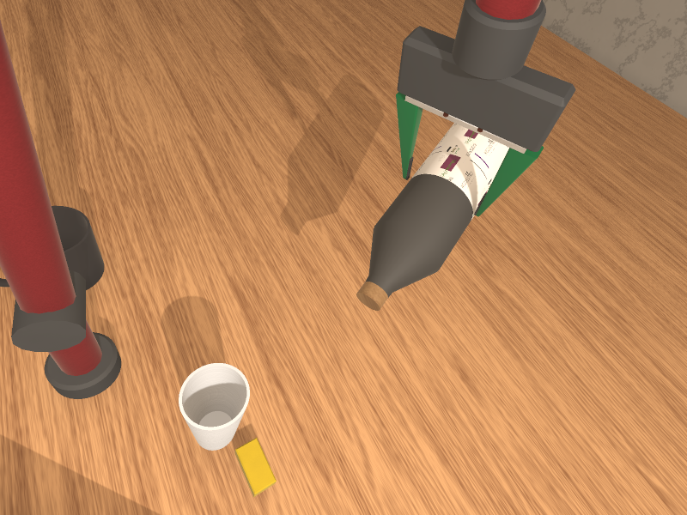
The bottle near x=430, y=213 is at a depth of 41.3 cm.
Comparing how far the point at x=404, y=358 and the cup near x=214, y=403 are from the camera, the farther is the point at x=404, y=358.
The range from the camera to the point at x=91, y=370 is 44.5 cm.
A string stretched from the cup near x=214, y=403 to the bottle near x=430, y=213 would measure 33.6 cm.
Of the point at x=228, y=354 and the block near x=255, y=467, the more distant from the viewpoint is the point at x=228, y=354.
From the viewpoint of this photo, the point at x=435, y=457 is 51.2 cm away.
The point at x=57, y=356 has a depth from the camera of 40.2 cm.
